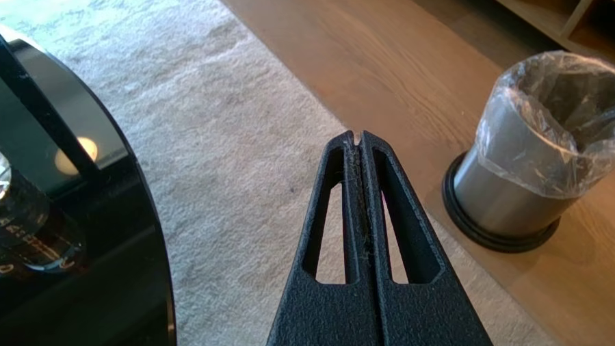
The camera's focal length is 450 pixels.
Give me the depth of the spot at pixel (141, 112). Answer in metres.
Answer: The depth is 0.995 m.
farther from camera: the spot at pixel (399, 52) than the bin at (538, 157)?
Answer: yes
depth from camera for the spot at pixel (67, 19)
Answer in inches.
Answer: About 45.6 in from the camera.
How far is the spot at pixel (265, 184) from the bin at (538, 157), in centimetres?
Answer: Estimated: 50.1 cm.
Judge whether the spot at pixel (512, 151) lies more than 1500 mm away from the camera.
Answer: no
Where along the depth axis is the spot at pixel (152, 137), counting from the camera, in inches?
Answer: 37.7 in or so.
